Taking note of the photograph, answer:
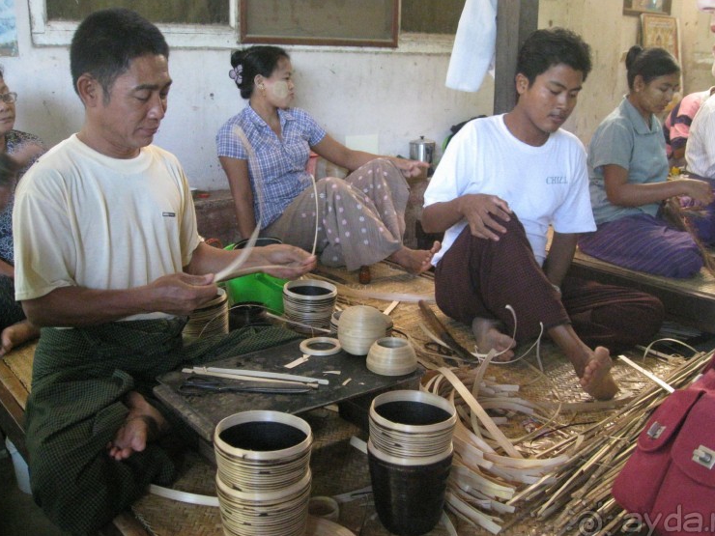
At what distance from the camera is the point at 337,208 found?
14.2ft

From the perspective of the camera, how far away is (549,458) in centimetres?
229

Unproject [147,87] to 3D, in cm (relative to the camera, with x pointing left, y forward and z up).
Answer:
(68, 224, 59)

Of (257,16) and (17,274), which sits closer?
(17,274)

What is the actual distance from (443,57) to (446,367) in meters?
4.16

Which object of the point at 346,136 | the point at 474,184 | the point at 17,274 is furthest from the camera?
the point at 346,136

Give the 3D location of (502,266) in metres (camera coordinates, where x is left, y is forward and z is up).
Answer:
(-0.62, 2.94, 0.01)

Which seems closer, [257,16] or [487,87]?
[257,16]

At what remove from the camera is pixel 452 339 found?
3.24 m

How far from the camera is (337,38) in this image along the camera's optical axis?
557cm

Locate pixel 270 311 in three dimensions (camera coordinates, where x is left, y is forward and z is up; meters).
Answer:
(0.44, 3.45, -0.22)

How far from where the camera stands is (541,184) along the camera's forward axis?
321 centimetres

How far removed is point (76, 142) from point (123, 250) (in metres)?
0.38

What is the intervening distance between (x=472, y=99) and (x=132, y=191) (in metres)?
4.84

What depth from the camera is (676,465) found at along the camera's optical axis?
174cm

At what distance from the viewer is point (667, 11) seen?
8071mm

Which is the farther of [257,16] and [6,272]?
[257,16]

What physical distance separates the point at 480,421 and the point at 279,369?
0.75 metres

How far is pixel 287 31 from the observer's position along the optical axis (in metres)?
5.26

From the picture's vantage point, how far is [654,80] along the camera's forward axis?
3922 mm

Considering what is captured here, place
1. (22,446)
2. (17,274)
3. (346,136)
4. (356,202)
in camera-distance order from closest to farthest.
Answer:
(17,274)
(22,446)
(356,202)
(346,136)

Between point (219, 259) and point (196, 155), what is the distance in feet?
8.14

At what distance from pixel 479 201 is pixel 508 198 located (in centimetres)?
37
